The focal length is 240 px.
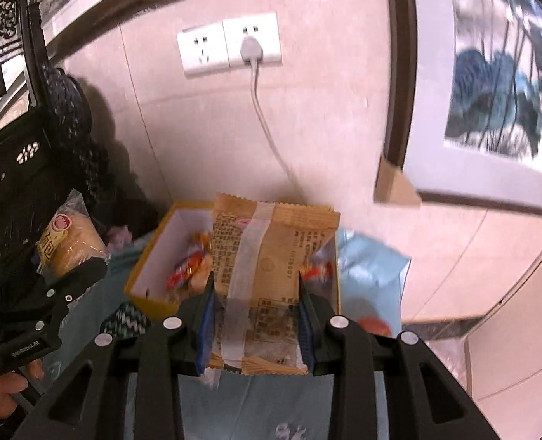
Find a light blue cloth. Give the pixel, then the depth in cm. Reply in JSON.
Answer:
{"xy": [259, 409], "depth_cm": 27.7}

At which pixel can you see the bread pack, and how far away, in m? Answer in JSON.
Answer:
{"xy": [65, 243], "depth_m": 0.123}

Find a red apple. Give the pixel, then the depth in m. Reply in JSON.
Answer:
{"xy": [374, 324], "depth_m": 0.301}

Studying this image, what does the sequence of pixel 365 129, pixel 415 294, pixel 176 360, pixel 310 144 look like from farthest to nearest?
pixel 415 294, pixel 310 144, pixel 365 129, pixel 176 360

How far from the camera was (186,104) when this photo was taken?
38.5cm

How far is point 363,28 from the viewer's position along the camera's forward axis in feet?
0.809

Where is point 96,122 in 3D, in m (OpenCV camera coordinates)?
(-0.421, -0.239, 0.430)

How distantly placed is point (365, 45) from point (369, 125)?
13.7 cm

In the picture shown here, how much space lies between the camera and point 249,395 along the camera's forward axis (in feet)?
0.966

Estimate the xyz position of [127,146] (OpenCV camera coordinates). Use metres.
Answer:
(-0.335, -0.174, 0.470)

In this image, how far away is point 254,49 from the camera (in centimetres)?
28.7

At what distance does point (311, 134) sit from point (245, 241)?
0.332 metres

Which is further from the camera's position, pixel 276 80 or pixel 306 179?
pixel 306 179

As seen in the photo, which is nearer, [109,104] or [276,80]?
[276,80]

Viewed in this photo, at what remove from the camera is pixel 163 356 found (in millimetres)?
59

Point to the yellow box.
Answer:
(151,294)

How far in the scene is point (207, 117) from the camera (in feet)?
1.306

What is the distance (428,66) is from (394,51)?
5.5cm

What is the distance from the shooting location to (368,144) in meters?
0.380

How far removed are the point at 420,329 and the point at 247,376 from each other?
922mm

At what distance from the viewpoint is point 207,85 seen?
355 mm

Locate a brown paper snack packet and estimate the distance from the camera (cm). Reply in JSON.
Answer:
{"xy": [270, 258], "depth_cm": 10.2}
